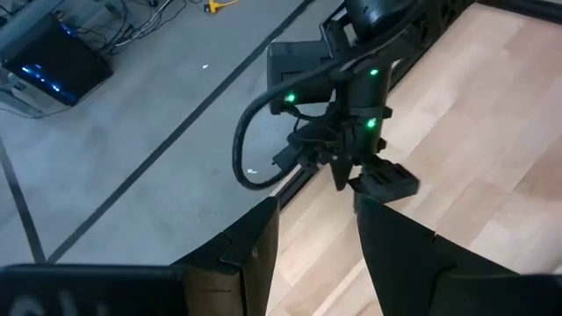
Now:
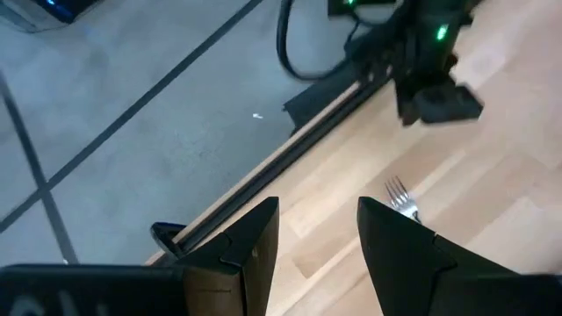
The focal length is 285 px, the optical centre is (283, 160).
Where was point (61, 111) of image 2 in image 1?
[62, 188]
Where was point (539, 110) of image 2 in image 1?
[488, 140]
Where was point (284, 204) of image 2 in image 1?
hidden
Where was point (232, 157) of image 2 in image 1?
[230, 214]
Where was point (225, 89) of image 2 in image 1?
[219, 150]
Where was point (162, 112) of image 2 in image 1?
[160, 178]
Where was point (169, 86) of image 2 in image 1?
[166, 152]
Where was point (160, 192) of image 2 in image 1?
[161, 258]
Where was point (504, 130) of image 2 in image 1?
[462, 161]
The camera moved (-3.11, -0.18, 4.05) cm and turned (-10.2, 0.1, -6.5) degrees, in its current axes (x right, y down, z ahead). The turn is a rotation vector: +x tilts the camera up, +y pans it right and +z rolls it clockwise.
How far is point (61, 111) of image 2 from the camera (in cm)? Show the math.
In image 1: (62, 188)
Lens distortion: small
Without the rotation = (62, 188) rotated by (10.2, -0.1, 6.5) degrees = (61, 112)
Parallax in y = 112 - 111 = 1 px, too small to triangulate
Depth by eye: about 204.6 cm
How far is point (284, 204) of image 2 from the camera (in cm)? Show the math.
In image 1: hidden, so can't triangulate
Depth by eye: about 44.8 cm
